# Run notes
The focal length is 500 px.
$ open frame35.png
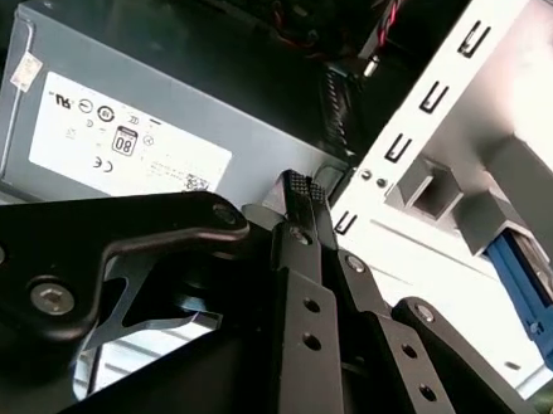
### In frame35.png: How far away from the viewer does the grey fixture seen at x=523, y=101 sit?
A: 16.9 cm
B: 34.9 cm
B

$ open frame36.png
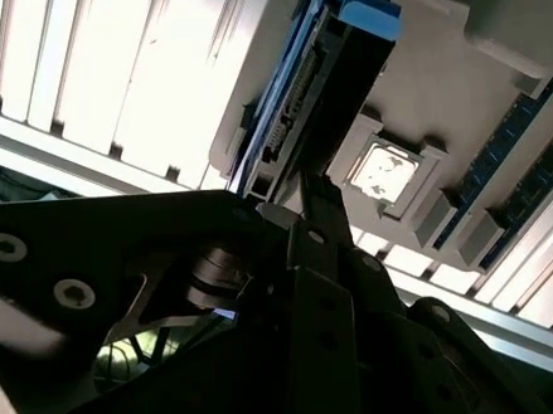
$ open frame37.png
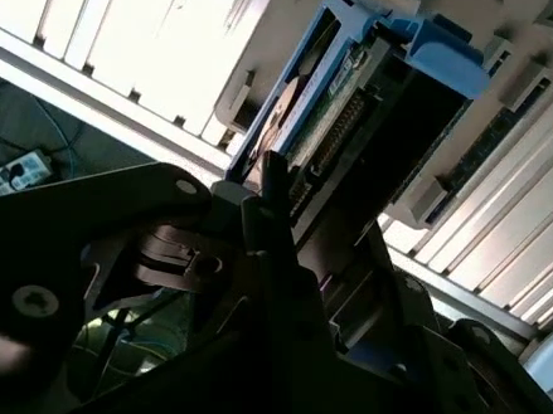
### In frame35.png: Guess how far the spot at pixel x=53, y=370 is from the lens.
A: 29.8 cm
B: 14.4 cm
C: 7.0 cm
C

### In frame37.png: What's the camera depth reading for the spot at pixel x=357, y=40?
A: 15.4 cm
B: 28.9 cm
A

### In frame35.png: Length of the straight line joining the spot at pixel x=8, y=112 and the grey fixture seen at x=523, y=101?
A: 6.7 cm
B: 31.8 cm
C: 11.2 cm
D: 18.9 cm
B

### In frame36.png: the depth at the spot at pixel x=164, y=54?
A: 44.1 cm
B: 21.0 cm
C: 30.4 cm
C

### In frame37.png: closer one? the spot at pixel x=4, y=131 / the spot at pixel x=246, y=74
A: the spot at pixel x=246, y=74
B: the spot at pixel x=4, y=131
A

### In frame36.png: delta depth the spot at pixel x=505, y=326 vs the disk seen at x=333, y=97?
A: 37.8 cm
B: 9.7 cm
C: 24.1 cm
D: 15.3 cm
C

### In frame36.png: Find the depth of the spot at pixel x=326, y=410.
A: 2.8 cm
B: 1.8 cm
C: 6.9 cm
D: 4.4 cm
C

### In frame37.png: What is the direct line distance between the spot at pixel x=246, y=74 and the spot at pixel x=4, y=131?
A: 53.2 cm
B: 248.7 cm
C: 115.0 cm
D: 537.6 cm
C

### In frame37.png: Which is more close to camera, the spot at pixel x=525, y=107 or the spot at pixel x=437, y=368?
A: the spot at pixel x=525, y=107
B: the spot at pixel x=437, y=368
B

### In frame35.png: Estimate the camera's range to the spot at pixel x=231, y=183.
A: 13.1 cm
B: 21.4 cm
B

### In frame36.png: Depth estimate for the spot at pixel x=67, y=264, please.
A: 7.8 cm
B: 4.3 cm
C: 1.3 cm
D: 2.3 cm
A

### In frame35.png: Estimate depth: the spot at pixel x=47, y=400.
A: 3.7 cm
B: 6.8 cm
B

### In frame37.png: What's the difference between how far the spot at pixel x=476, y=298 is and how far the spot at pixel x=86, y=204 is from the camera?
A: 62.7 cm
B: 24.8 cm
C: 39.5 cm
C

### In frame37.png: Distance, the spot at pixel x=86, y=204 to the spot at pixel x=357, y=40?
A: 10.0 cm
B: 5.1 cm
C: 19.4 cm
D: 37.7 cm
A

